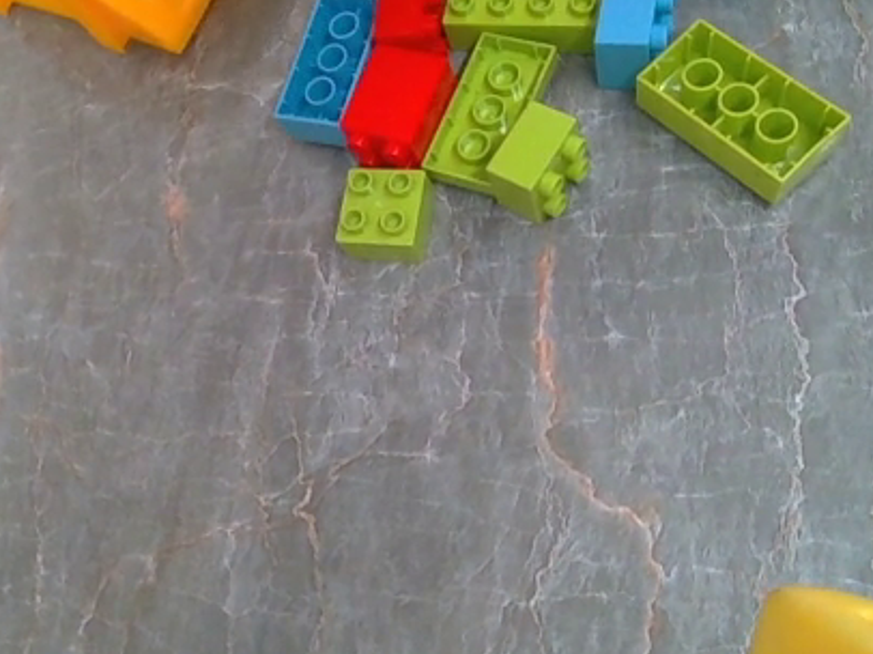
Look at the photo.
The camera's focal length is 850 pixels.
Question: Horizontal direction for moving the small lime brick at (388, 205) to the lime green brick at (712, 91)? (left/right)
Answer: right

Question: To reach the red lego brick at (392, 115), does the lime green brick at (712, 91) need to go left or right, judging by the image?
Answer: left

Question: Would a 0.56 m advance of the gripper leave its fingertips short of the spot where they're even with the lime green brick at (712, 91)? (Y/N)
Answer: N

Question: Relative to the photo, should the small lime brick at (388, 205) be pushed down or up so it arrives at the lime green brick at (712, 91)?
Answer: up

